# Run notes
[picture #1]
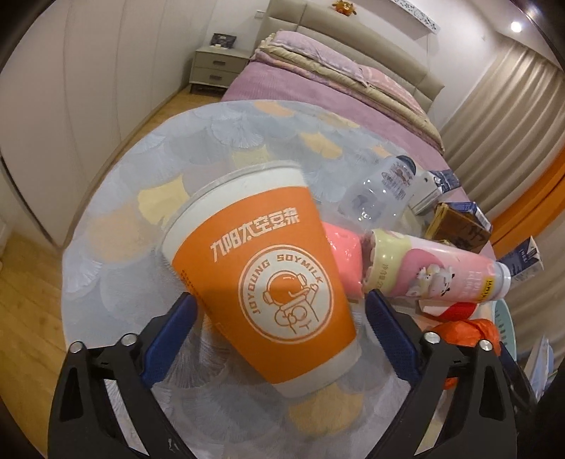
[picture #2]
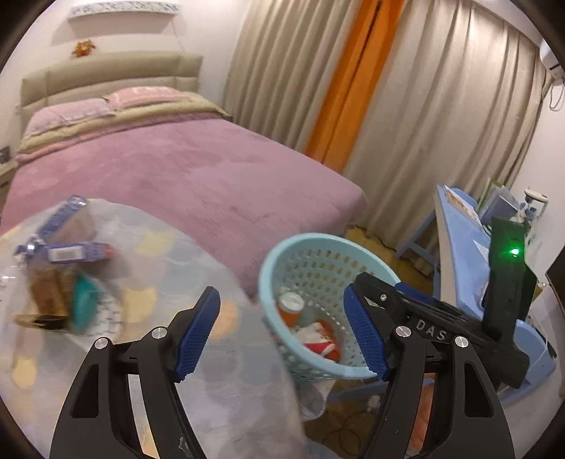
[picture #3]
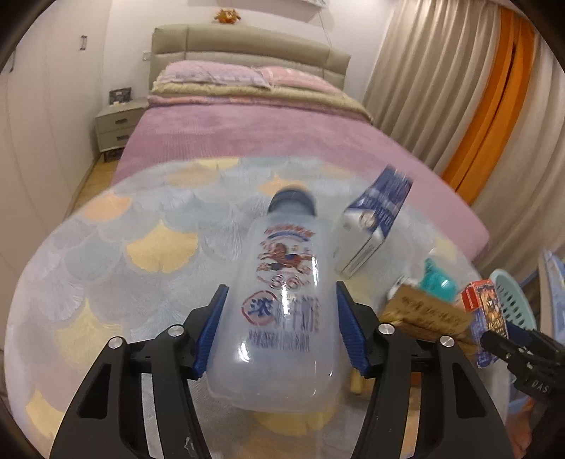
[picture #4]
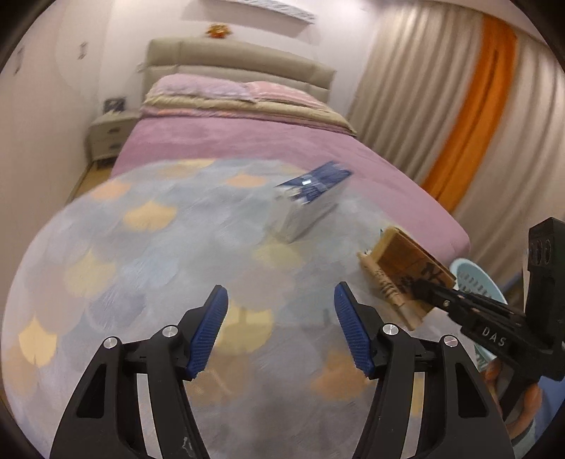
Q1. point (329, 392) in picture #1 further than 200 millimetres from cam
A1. nope

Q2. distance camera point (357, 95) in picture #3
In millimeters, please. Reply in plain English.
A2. 2139 millimetres.

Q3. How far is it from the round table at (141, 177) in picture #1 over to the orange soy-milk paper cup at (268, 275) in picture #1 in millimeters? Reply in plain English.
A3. About 139 millimetres, straight-line.

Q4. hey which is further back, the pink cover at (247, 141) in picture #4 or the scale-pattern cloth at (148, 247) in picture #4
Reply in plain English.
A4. Farther: the pink cover

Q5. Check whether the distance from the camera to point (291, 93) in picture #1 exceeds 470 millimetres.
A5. yep

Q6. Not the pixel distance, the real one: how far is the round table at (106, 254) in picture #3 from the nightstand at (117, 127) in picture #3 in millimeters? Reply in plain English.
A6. They're about 1828 millimetres apart.

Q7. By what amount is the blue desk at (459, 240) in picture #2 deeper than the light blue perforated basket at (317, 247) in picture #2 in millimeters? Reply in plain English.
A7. Around 182 millimetres deeper.

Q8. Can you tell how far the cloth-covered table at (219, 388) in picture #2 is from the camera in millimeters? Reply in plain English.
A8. 156 millimetres from the camera.

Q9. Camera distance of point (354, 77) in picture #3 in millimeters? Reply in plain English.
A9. 1949 millimetres from the camera.

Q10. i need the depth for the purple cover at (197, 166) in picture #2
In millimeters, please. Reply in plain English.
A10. The purple cover at (197, 166) in picture #2 sits about 848 millimetres away.

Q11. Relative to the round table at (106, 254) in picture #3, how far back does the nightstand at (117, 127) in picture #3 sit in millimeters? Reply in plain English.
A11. by 1074 millimetres

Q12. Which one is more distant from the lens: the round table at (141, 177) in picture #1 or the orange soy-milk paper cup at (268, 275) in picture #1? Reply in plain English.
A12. The round table sits farther back.

